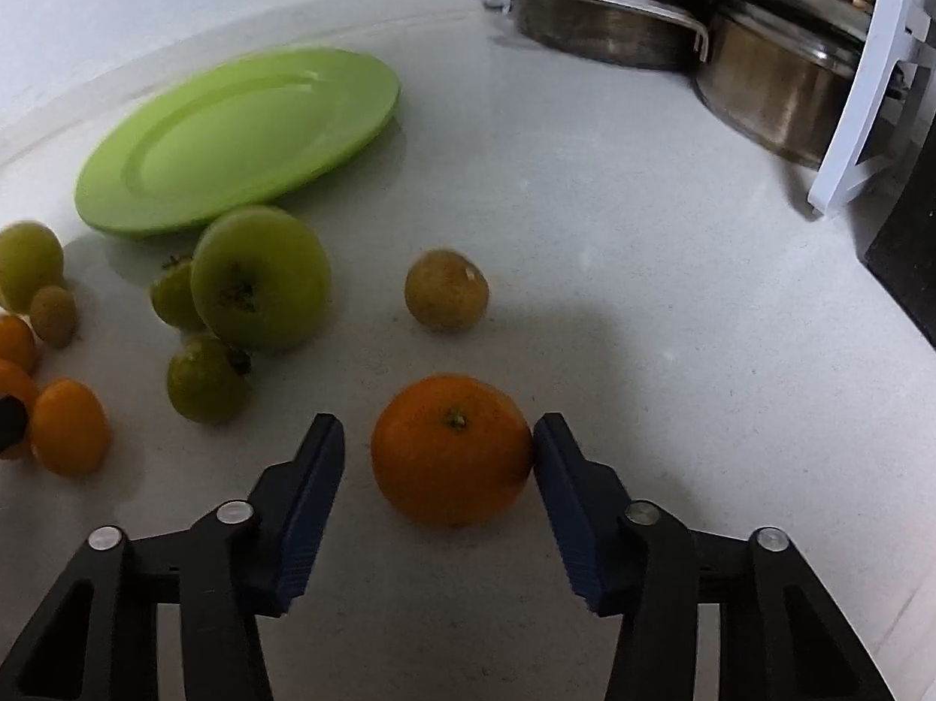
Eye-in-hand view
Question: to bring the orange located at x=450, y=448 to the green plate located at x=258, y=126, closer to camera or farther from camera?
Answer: farther

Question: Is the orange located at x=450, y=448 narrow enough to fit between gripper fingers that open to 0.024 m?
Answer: no

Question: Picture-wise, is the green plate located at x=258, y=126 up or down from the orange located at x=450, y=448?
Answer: up

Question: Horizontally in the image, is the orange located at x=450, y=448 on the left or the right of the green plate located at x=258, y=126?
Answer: right

